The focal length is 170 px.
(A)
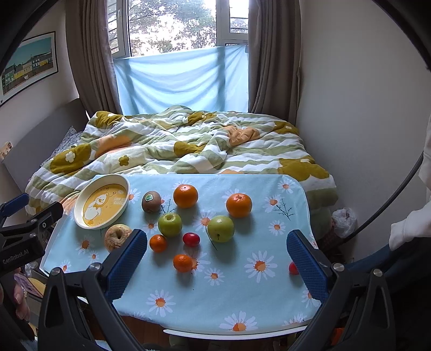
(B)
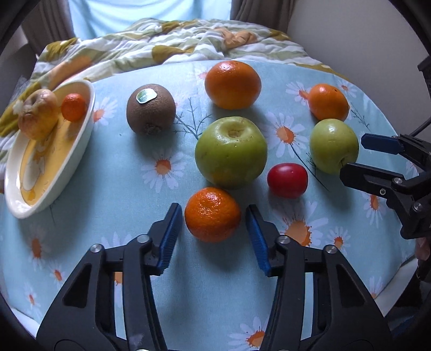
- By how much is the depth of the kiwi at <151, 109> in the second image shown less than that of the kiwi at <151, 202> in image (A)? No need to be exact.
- 24 cm
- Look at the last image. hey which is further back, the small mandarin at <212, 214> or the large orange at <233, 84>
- the large orange
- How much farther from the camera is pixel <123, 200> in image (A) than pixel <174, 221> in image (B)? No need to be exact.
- 31 cm
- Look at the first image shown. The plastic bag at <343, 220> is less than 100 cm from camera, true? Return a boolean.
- true
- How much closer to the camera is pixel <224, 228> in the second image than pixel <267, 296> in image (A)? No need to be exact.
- 14 cm
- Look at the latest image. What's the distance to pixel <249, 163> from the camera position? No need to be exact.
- 10 cm
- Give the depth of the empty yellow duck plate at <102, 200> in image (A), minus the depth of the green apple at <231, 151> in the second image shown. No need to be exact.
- 30 cm
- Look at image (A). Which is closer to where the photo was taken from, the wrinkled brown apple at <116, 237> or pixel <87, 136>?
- the wrinkled brown apple at <116, 237>
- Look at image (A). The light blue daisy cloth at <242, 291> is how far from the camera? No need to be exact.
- 25 cm
